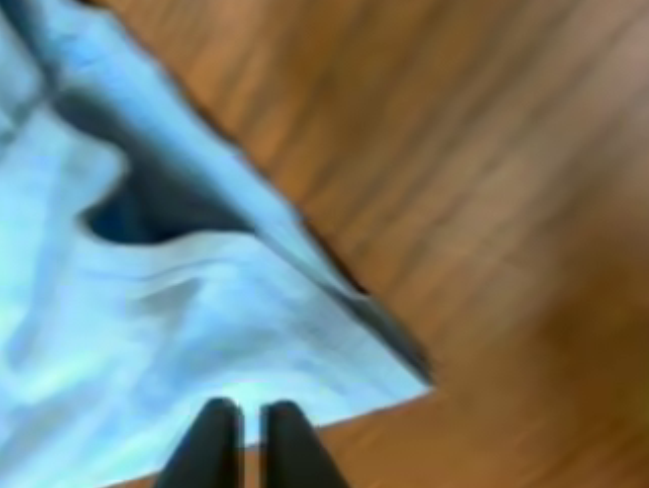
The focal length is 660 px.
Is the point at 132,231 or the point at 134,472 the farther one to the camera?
the point at 134,472

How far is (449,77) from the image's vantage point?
0.134 metres

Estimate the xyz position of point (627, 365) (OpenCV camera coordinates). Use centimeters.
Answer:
(7.6, 3.0, 17.7)

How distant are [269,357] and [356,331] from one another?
0.028m

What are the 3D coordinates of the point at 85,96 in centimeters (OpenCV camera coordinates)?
(-5.5, -3.4, 14.5)

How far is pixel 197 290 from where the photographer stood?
0.178m

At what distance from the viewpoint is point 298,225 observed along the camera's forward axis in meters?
0.161

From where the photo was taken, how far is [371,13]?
128 mm

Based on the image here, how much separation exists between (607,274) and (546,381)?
0.125ft

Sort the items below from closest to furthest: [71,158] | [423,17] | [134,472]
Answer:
1. [423,17]
2. [71,158]
3. [134,472]

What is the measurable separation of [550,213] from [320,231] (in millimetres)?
52

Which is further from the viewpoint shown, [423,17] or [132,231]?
[132,231]

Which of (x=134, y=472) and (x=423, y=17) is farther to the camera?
(x=134, y=472)

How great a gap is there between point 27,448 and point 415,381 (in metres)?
0.137

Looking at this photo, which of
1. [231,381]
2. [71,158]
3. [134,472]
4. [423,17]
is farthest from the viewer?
[134,472]

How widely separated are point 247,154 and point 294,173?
0.012 metres

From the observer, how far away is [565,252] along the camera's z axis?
158 mm

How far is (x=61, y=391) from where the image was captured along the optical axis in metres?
0.207

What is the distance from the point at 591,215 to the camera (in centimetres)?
15.1

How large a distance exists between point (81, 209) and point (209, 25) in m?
0.061

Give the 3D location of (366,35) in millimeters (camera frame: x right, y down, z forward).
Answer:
(8, -42, 130)

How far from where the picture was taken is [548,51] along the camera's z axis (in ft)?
0.424

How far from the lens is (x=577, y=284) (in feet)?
0.535
